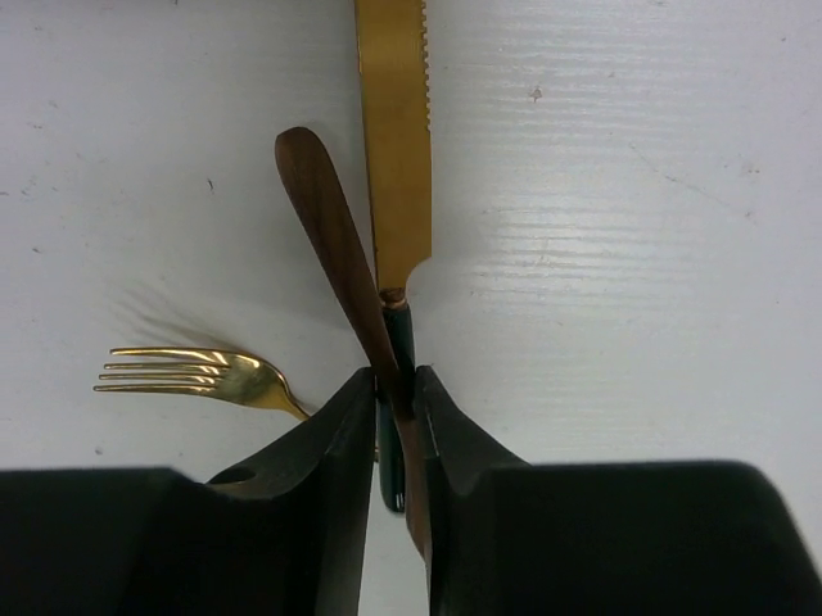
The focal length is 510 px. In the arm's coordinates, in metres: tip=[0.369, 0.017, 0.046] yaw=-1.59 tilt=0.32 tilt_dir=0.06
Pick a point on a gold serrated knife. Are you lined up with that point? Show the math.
Gold serrated knife: pixel (389, 25)
Going straight down, the gripper lands at: (395, 377)
Error right in the picture ≈ 0.001 m
Error up in the picture ≈ 0.090 m
Picture right, in the arm's axes = (cos(yaw), sin(yaw)) = (cos(-1.59), sin(-1.59)) = (-0.019, -1.000)
Picture up, in the arm's axes = (-sin(yaw), cos(yaw)) = (1.000, -0.019)
Move = error right × picture right + error up × picture up = 0.001 × (-0.019, -1.000) + 0.090 × (1.000, -0.019) = (0.090, -0.003) m
Target = tip + move = (0.369, 0.017) + (0.090, -0.003) = (0.459, 0.014) m
Length of the move = √(0.090² + (-0.003)²) = 0.090 m
Lined up (within 0.02 m)? 0.090 ≥ 0.02, so no
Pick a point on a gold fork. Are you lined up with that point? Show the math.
Gold fork: pixel (244, 379)
Going straight down, the gripper lands at: (395, 377)
Error right in the picture ≈ -0.054 m
Error up in the picture ≈ -0.015 m
Picture right, in the arm's axes = (cos(yaw), sin(yaw)) = (cos(-1.59), sin(-1.59)) = (-0.019, -1.000)
Picture up, in the arm's axes = (-sin(yaw), cos(yaw)) = (1.000, -0.019)
Move = error right × picture right + error up × picture up = -0.054 × (-0.019, -1.000) + (-0.015) × (1.000, -0.019) = (-0.014, 0.054) m
Target = tip + move = (0.369, 0.017) + (-0.014, 0.054) = (0.355, 0.071) m
Length of the move = √((-0.014)² + 0.054²) = 0.056 m
Lined up (within 0.02 m)? 0.056 ≥ 0.02, so no
